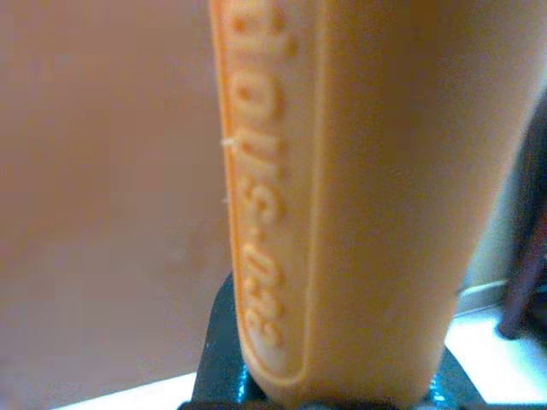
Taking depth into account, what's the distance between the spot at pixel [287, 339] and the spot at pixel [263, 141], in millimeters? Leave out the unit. 39
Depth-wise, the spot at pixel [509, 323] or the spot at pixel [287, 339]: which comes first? spot at pixel [287, 339]
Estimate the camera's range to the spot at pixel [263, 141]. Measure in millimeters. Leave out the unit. 55
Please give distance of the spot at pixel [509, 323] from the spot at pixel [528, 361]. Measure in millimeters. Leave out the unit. 95
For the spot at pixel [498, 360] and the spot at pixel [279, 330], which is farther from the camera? spot at pixel [498, 360]
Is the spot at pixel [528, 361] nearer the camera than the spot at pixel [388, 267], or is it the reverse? spot at pixel [388, 267]
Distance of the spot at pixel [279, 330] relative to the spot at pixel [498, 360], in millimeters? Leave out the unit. 1060
